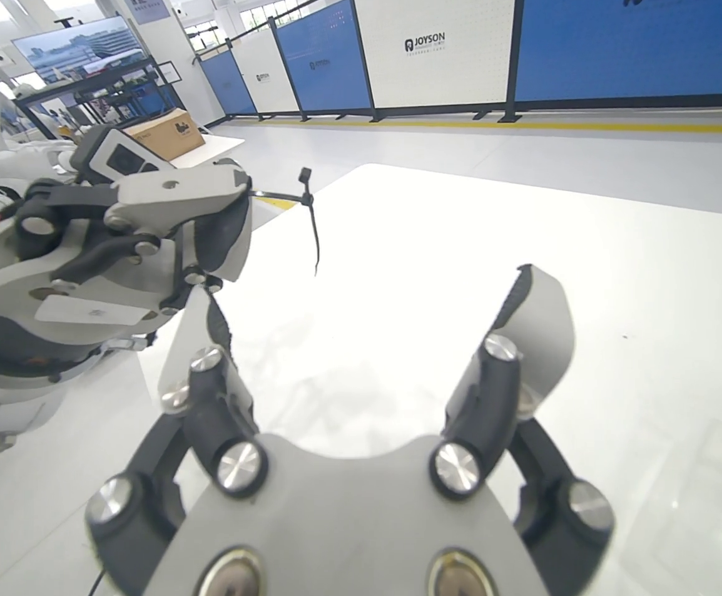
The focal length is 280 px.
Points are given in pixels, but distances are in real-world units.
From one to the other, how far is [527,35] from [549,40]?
0.465ft

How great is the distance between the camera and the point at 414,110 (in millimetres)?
2480

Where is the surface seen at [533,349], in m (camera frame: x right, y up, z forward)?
(0.049, -0.014, 0.077)

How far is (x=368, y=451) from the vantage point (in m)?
0.26

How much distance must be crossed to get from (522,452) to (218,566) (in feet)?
0.24

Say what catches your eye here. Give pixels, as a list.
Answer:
- black zip tie (306,198)

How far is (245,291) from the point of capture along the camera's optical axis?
437mm

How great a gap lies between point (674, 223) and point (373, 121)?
9.870ft

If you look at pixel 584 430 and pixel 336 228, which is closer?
pixel 584 430

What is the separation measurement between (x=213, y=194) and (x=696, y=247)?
1.447 feet

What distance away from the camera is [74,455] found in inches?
45.00

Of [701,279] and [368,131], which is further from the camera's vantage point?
[368,131]

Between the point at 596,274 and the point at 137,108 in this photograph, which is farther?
the point at 137,108

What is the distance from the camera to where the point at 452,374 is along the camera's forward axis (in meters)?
0.27

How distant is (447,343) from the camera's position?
295 millimetres

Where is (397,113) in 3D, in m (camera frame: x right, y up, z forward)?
(0.377, 1.889, 2.625)

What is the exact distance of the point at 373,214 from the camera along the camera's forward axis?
477 mm

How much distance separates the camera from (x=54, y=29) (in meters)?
2.94
